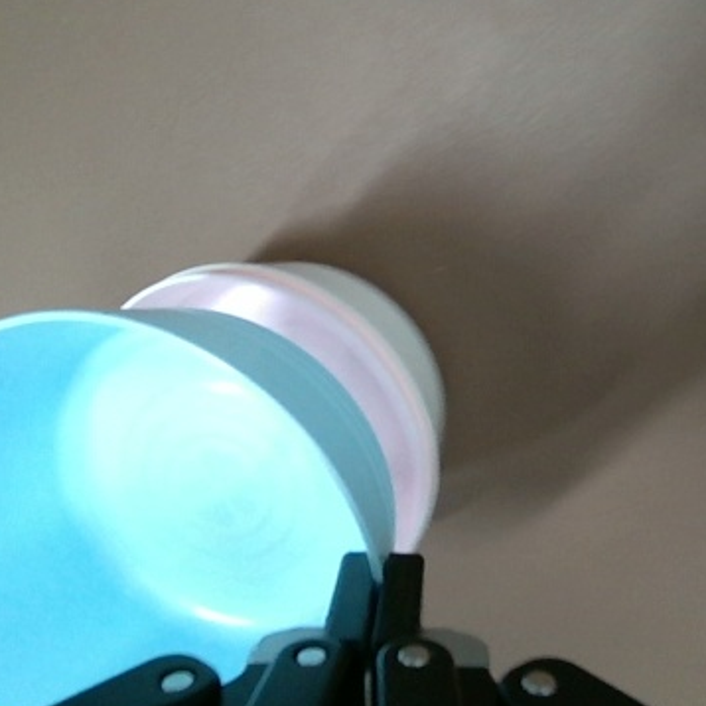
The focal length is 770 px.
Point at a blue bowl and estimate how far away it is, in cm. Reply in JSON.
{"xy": [119, 488], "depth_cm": 20.1}
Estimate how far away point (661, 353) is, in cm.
24.2
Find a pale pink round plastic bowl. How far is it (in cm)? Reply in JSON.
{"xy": [320, 308], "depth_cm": 22.5}
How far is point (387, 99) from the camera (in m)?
0.244
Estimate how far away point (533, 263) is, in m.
0.246
